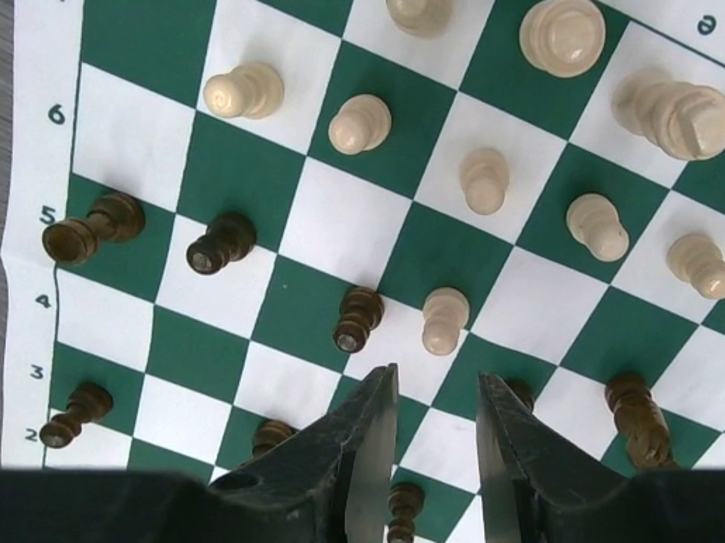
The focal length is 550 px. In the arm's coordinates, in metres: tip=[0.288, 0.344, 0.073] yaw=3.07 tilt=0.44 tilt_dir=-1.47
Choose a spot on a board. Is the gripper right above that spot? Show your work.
Board: pixel (199, 358)
Spot straight below the gripper: (443, 337)
Offset right in the picture ≈ -0.098 m
Offset up in the picture ≈ -0.027 m
Picture right, in the arm's axes = (cos(yaw), sin(yaw)) = (cos(3.07), sin(3.07)) = (-0.997, 0.072)
Picture up, in the arm's axes = (-sin(yaw), cos(yaw)) = (-0.072, -0.997)
Move = offset right × picture right + offset up × picture up = -0.098 × (-0.997, 0.072) + (-0.027) × (-0.072, -0.997) = (0.100, 0.020) m
New position = tip + move = (0.288, 0.344) + (0.100, 0.020) = (0.388, 0.364) m
Distance to move = √(0.100² + 0.020²) = 0.102 m
Lined up (within 0.02 m)? 0.102 ≥ 0.02, so no
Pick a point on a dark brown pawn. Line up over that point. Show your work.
Dark brown pawn: pixel (90, 403)
Spot straight below the gripper: (443, 337)
Offset right in the picture ≈ -0.144 m
Offset up in the picture ≈ -0.045 m
Picture right, in the arm's axes = (cos(yaw), sin(yaw)) = (cos(3.07), sin(3.07)) = (-0.997, 0.072)
Picture up, in the arm's axes = (-sin(yaw), cos(yaw)) = (-0.072, -0.997)
Move = offset right × picture right + offset up × picture up = -0.144 × (-0.997, 0.072) + (-0.045) × (-0.072, -0.997) = (0.147, 0.034) m
New position = tip + move = (0.288, 0.344) + (0.147, 0.034) = (0.435, 0.378) m
Distance to move = √(0.147² + 0.034²) = 0.151 m
Already lined up (within 0.02 m)? 0.151 ≥ 0.02, so no
